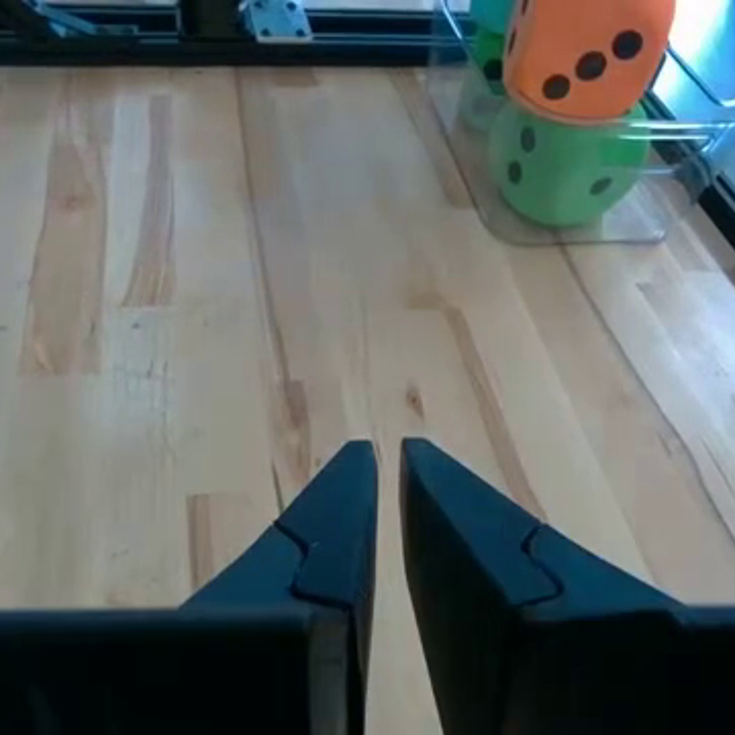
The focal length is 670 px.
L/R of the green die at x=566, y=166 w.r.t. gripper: right
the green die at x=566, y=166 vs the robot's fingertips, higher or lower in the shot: higher
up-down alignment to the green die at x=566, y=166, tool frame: up by 25 mm
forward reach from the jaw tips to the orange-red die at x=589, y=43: 329 mm
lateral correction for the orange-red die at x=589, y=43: right
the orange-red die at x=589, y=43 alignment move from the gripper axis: right by 136 mm / up by 96 mm
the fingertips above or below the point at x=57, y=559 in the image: above
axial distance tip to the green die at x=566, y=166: 364 mm
